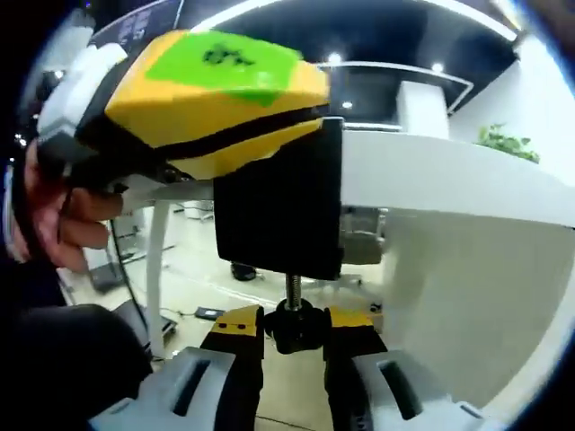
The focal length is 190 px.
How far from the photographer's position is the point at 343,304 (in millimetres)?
1076

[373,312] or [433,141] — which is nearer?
[433,141]

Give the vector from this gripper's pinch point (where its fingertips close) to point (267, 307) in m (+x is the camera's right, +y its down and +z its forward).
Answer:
(-0.195, 0.515, 0.946)

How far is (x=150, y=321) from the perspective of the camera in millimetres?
489

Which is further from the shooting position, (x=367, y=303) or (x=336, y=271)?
(x=367, y=303)

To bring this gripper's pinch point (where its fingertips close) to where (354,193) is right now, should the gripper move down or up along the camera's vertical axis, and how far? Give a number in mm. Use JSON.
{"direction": "up", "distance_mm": 62}

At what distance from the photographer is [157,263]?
49.4 centimetres

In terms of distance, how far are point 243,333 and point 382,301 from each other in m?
1.252

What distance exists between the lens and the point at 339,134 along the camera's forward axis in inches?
2.05

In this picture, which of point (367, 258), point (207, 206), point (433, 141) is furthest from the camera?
point (207, 206)

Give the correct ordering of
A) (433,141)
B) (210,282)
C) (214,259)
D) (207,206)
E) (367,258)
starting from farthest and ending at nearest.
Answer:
(207,206) → (214,259) → (210,282) → (367,258) → (433,141)

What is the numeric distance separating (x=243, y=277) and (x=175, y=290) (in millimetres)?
552

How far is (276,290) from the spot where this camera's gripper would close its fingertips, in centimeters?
125.7

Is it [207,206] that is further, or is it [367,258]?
[207,206]

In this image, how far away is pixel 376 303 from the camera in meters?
1.053

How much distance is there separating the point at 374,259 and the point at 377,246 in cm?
7.4

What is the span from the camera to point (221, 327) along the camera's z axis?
0.074m

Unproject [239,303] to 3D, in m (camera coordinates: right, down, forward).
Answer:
(-0.371, 0.563, 1.094)

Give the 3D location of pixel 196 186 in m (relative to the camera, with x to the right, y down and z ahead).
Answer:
(-0.045, -0.013, 0.076)

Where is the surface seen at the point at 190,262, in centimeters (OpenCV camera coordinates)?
(-105.4, 46.2, 162.0)

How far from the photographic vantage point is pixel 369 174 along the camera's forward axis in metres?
0.053

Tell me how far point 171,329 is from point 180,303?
326mm

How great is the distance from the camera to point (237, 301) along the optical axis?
1108 mm

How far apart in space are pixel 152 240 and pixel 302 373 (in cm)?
74.9

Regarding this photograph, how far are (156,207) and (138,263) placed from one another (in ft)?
5.259

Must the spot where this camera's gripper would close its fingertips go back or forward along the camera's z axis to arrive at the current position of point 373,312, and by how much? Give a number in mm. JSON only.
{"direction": "forward", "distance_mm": 841}

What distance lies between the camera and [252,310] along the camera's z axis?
93 mm
